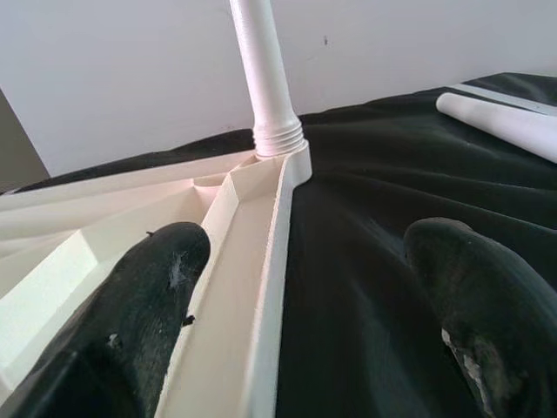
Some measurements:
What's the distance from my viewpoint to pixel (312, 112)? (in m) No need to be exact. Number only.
0.54

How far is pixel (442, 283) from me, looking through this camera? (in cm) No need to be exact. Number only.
8

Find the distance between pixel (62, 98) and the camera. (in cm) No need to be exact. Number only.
56

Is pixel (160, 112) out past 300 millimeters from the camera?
yes

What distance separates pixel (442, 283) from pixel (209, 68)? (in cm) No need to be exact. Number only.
52

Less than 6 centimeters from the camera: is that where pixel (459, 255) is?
no

